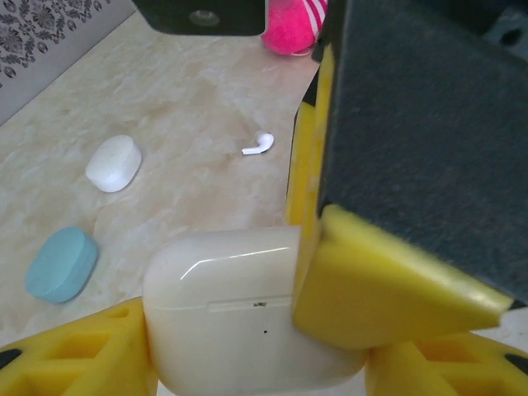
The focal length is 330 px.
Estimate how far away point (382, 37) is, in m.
0.04
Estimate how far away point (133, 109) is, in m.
0.40
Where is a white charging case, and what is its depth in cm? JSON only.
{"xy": [227, 313], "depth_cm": 7.5}
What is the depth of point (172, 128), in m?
0.36
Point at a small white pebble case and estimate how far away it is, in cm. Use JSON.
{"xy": [114, 164], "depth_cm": 30.3}
